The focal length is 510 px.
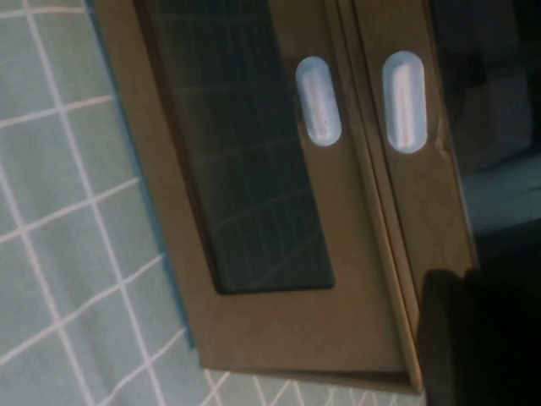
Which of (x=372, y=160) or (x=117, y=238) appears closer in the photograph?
(x=372, y=160)

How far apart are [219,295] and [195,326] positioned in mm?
34

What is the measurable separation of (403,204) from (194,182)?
12.1cm

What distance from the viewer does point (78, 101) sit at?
10.93 inches

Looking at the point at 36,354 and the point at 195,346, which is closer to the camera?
the point at 36,354

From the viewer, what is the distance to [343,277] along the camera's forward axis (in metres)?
0.240

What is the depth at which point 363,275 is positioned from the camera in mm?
234

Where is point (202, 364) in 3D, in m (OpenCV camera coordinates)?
(-0.039, 0.098, 0.324)

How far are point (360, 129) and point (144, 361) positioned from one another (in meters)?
0.182

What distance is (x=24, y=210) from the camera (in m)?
0.247

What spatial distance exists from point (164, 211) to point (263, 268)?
0.234 feet

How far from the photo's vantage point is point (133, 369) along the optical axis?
289mm

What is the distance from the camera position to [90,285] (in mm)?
272

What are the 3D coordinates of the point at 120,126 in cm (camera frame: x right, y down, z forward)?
(-8.3, -4.8, 29.9)

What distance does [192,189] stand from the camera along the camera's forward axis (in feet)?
0.934

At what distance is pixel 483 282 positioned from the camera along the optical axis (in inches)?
4.11

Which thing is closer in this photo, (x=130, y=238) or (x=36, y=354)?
(x=36, y=354)

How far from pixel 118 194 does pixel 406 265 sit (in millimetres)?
164

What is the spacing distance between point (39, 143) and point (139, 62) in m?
0.068

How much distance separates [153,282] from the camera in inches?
12.08

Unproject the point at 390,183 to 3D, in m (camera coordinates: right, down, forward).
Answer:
(0.052, -0.010, 0.212)
